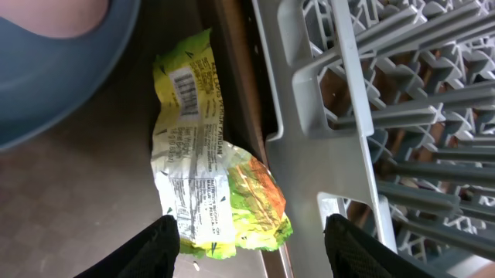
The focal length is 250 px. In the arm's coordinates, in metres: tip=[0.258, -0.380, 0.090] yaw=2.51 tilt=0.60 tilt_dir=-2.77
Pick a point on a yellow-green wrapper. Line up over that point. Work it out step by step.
Yellow-green wrapper: at (196, 177)
Spot straight below the gripper: (217, 202)
Offset right in the picture ≈ -0.011 m
Offset up in the picture ≈ 0.013 m
Picture right, in the arm's axes = (cos(yaw), sin(yaw)) = (cos(2.51), sin(2.51)) = (-0.807, 0.590)
Picture up, in the arm's axes = (-sin(yaw), cos(yaw)) = (-0.590, -0.807)
Move = offset right × picture right + offset up × picture up = -0.011 × (-0.807, 0.590) + 0.013 × (-0.590, -0.807) = (0.001, -0.017) m
New position = tip + move = (0.258, -0.380) + (0.001, -0.017) = (0.259, -0.397) m
Length of the move = √(0.001² + (-0.017)²) = 0.017 m
Lined up already (within 0.02 m)? 0.017 < 0.02, so yes
